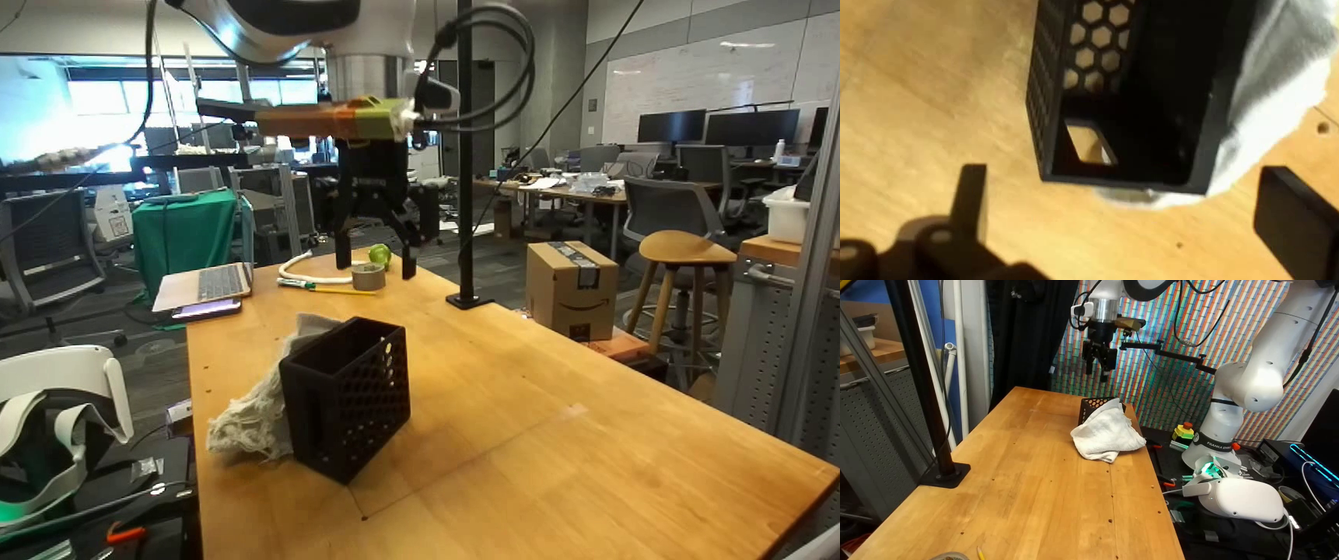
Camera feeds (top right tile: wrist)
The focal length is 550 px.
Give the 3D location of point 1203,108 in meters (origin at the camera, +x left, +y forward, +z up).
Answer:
(-0.051, 0.256, 0.015)

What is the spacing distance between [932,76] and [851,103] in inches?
2.32

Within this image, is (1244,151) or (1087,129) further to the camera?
(1087,129)

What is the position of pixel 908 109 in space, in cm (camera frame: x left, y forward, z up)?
(12.3, 36.2, 2.0)

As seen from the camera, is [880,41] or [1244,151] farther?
[880,41]

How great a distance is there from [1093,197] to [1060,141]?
4.69 inches

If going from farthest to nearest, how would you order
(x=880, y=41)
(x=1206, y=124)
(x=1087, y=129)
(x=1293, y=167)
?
(x=1293, y=167), (x=1087, y=129), (x=880, y=41), (x=1206, y=124)

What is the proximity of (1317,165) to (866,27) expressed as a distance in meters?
0.34

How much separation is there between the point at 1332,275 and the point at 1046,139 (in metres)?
0.14

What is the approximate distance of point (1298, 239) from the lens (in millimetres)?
146

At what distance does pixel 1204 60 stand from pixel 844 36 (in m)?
0.23

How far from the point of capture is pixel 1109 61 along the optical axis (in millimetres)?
372

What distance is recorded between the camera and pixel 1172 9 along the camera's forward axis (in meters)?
0.31

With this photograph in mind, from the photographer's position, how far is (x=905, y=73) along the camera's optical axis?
0.35m

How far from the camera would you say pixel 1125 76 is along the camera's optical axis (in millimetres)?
372

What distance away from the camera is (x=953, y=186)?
387 mm

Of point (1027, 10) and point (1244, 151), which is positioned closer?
point (1244, 151)

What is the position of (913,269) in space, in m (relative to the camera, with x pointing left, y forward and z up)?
(0.036, 0.111, -0.027)

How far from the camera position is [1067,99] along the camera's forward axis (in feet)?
1.23

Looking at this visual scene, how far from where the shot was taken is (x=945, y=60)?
0.35 meters

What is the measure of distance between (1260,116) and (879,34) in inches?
9.29

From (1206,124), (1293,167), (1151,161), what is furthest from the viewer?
(1293,167)

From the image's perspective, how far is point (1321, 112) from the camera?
413 millimetres
